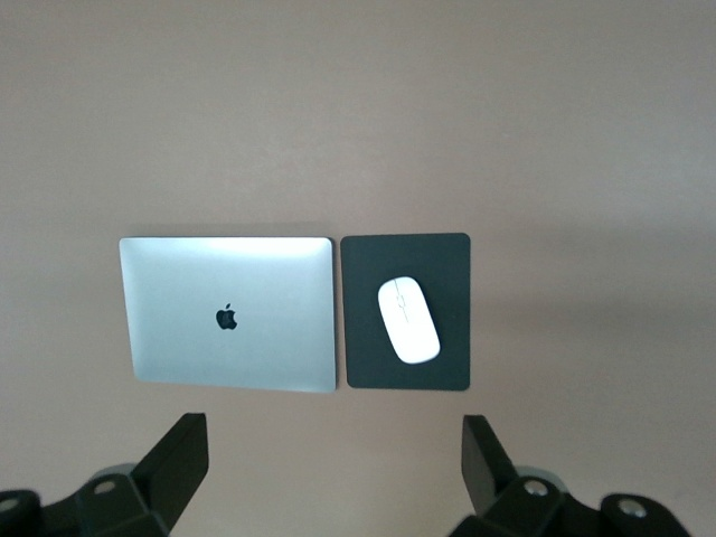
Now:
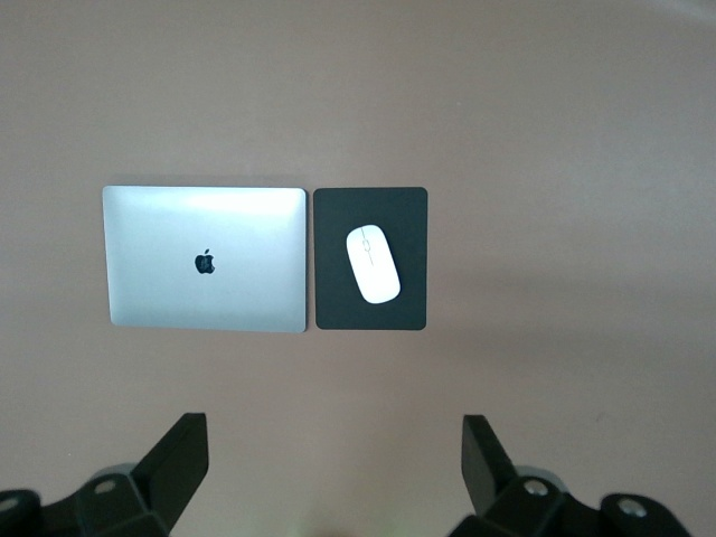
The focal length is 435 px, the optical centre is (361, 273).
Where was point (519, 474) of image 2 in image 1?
on the gripper
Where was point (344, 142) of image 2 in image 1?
[373, 184]
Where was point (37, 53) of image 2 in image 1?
[49, 101]
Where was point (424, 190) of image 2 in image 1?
[466, 237]
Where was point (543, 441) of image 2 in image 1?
hidden
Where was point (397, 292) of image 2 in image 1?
[437, 351]
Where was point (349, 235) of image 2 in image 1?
[381, 288]
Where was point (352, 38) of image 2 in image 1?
[380, 66]
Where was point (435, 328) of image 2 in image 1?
[481, 389]
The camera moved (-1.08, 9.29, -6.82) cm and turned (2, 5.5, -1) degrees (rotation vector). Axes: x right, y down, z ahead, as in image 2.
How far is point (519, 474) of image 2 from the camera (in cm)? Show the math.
Match in image 1: it moves with the camera, so can't triangulate
Estimated depth: about 11.7 cm
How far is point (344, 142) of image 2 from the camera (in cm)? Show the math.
Match in image 1: (373, 184)
Lens distortion: small
With the camera's turn undone = (373, 184) rotated by (-2, -5.5, 1) degrees = (333, 199)
Shift in y = 199 - 142 = 57 px
Pixels from centre = 199 - 273 = -74 px
Depth = (focal length * move down - pixels from centre * move ahead) / shift = (435 * 9.29 - (-74) * (-6.82)) / 57 = (4041.15 - 504.68) / 57 = 3536.47 / 57 = 62.0 cm
